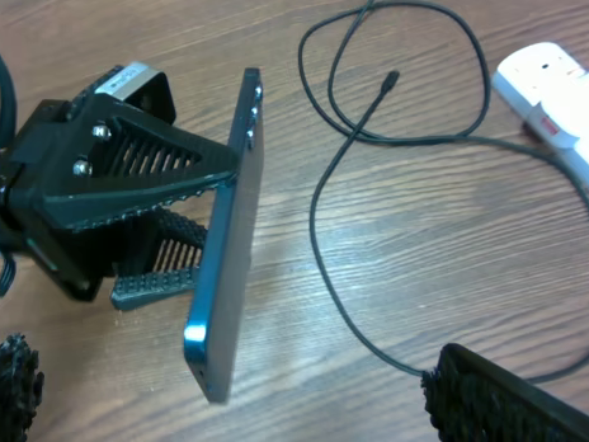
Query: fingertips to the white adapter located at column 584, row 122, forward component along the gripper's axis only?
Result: About 10.8 inches.
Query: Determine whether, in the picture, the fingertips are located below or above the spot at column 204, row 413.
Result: In the picture, the fingertips are above the spot at column 204, row 413.
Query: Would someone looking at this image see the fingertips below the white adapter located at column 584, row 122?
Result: Yes.
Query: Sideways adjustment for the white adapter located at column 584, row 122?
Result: Around 11.3 inches right.
